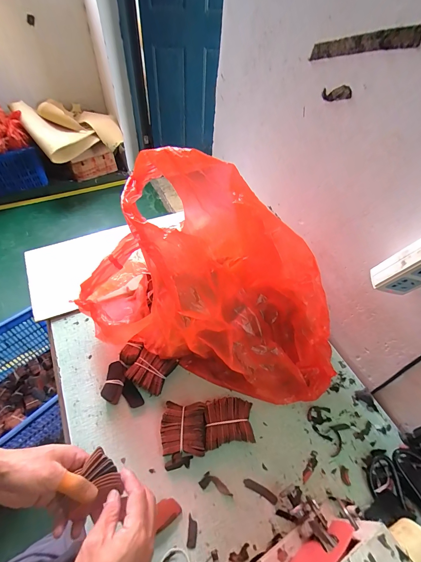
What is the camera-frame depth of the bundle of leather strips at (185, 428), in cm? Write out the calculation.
Opposite edges: (169, 401), (169, 455)
Actual span across the line of sight ≈ 9.2 cm
Span in the image = 455 - 401 = 54 px
Focal length ≈ 280 px
Depth = focal length * actual span / span in the image = 280 * 9.2 / 54 = 47.7 cm
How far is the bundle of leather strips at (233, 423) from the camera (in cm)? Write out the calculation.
Opposite edges: (219, 398), (219, 447)
Actual span across the line of sight ≈ 8.7 cm
Span in the image = 447 - 398 = 49 px
Depth = focal length * actual span / span in the image = 280 * 8.7 / 49 = 49.7 cm
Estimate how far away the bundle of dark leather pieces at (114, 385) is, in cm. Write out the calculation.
Opposite edges: (121, 362), (108, 402)
Actual span across the line of sight ≈ 7.9 cm
Span in the image = sqrt((121 - 108)^2 + (402 - 362)^2) = 42 px
Depth = focal length * actual span / span in the image = 280 * 7.9 / 42 = 52.7 cm
